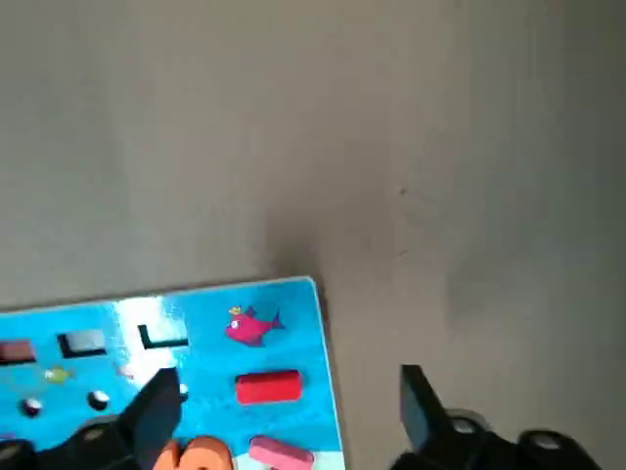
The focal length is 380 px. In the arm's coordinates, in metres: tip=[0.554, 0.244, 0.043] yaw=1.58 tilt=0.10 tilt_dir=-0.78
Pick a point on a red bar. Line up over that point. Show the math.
Red bar: pixel (267, 386)
Where the gripper would land: (301, 337)
Offset right in the picture ≈ -0.016 m
Offset up in the picture ≈ -0.024 m
Picture right, in the arm's axes = (cos(yaw), sin(yaw)) = (cos(1.58), sin(1.58)) = (-0.009, 1.000)
Picture up, in the arm's axes = (-sin(yaw), cos(yaw)) = (-1.000, -0.009)
Move = offset right × picture right + offset up × picture up = -0.016 × (-0.009, 1.000) + (-0.024) × (-1.000, -0.009) = (0.024, -0.016) m
Target = tip + move = (0.554, 0.244) + (0.024, -0.016) = (0.578, 0.228) m
Distance to move = √(0.024² + (-0.016)²) = 0.029 m
Lined up already (within 0.02 m)? 0.029 ≥ 0.02, so no
